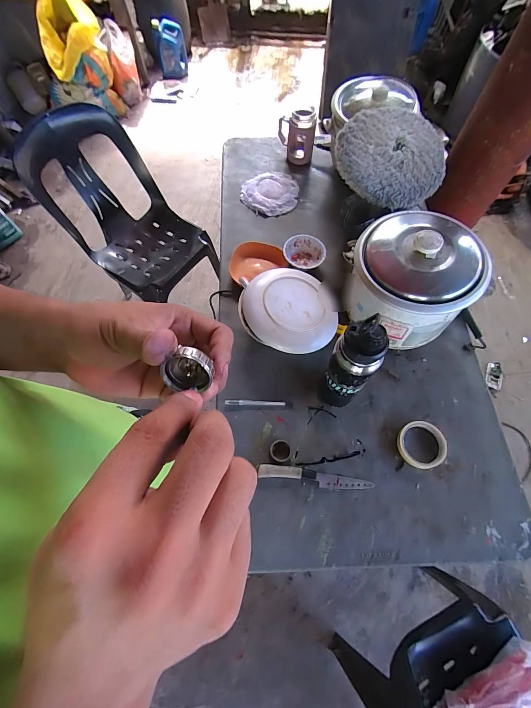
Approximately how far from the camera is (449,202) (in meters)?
0.890

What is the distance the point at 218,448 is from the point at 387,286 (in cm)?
55.4

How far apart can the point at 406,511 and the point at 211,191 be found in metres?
2.068

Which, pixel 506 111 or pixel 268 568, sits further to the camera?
pixel 506 111

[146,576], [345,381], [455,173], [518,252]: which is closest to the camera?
[146,576]

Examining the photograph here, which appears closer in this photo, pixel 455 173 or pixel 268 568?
pixel 268 568

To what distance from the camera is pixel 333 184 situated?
3.320ft

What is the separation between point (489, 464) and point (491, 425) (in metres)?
0.086

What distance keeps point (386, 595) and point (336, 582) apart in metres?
0.195

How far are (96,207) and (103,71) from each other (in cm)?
157.9

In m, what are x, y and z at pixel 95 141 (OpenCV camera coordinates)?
(-1.147, -1.428, 2.126)

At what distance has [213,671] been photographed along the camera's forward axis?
3.495ft

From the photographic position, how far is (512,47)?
25.40 inches

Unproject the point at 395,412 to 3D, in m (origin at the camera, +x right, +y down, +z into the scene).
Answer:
(0.288, 0.130, 0.701)

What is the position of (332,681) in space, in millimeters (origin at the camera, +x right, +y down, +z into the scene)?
(226, 1097, 1057)

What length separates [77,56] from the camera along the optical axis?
1.995 meters

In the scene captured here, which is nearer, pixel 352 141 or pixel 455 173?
pixel 352 141

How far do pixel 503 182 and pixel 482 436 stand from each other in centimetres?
65.1

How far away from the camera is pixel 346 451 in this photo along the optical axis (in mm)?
651

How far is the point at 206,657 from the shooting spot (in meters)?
1.068

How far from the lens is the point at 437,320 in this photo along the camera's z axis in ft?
1.993

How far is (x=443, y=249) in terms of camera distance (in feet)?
1.948

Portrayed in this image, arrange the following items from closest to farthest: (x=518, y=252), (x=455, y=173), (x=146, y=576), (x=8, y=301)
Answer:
(x=146, y=576)
(x=8, y=301)
(x=455, y=173)
(x=518, y=252)
